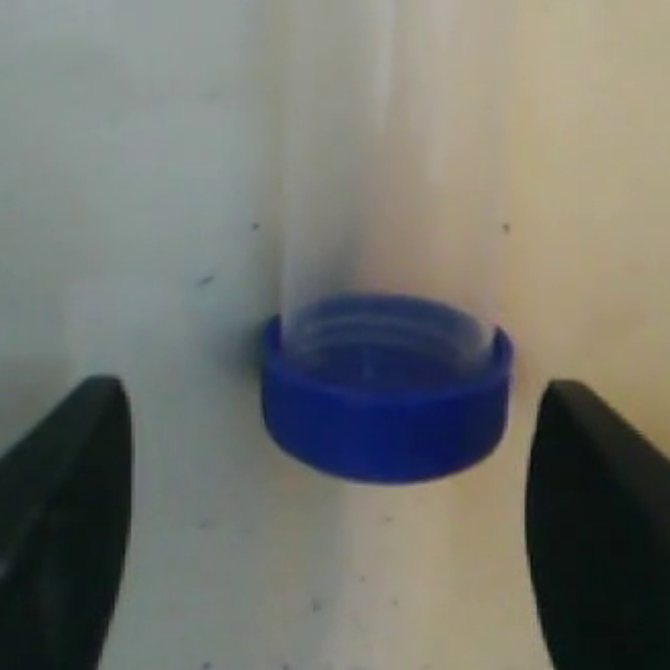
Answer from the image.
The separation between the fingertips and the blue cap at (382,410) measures 0.009 m.
